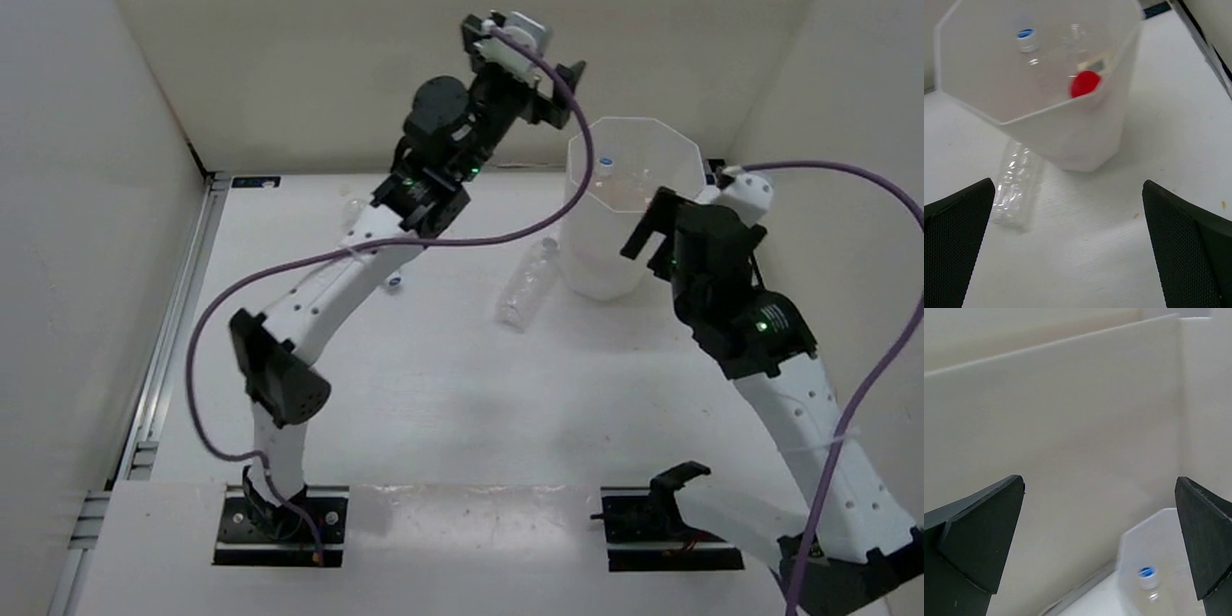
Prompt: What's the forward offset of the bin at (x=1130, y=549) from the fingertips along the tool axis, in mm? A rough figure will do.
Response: 63 millimetres

